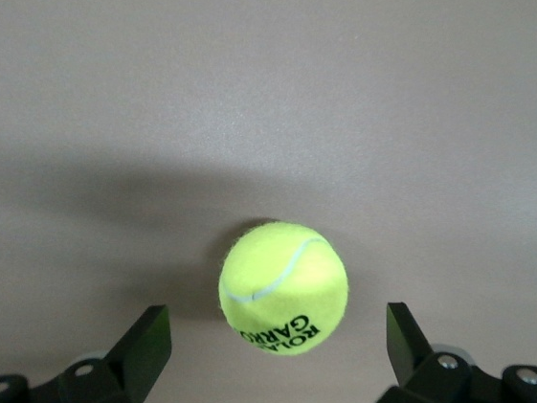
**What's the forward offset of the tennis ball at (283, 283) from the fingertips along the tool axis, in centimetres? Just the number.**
1.2

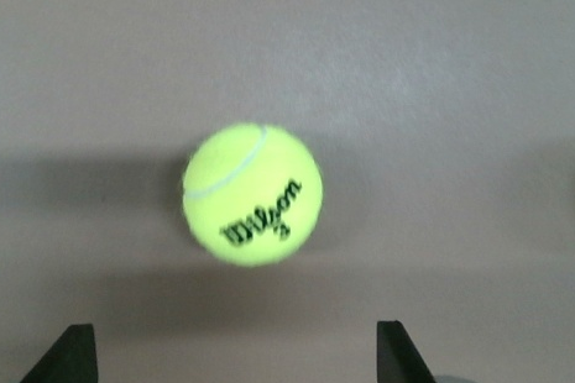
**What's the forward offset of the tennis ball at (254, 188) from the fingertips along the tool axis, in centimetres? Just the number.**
5.5

